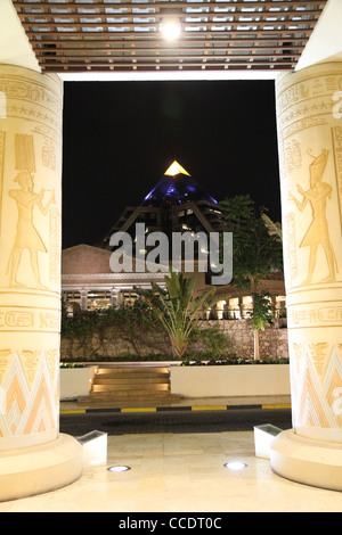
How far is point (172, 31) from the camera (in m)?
4.512
